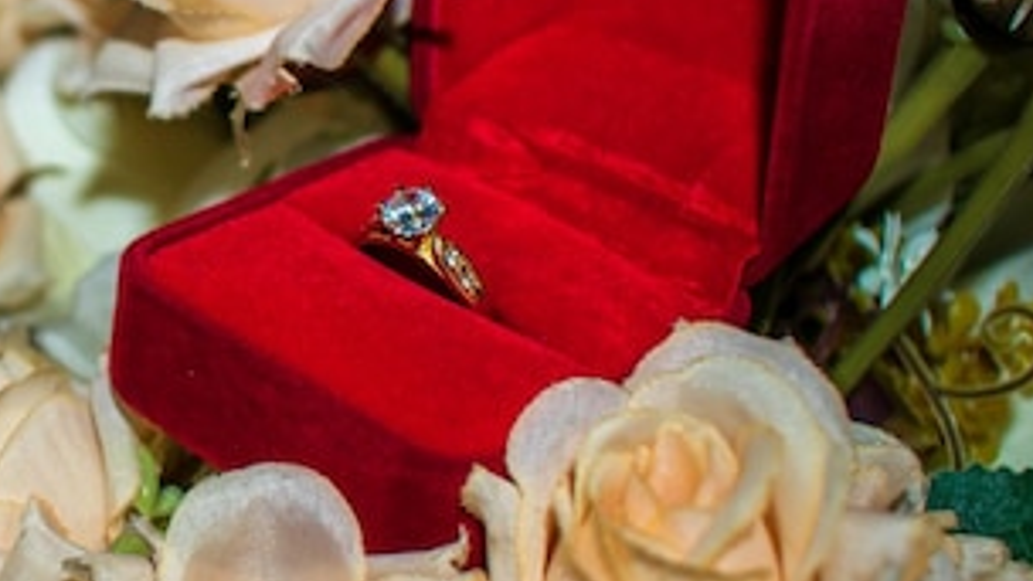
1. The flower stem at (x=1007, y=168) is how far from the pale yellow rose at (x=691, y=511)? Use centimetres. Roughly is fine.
That's roughly 6 centimetres.
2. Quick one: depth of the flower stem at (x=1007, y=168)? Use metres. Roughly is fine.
About 0.35 metres from the camera.
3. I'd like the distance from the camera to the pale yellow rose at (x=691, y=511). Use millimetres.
318 millimetres from the camera.
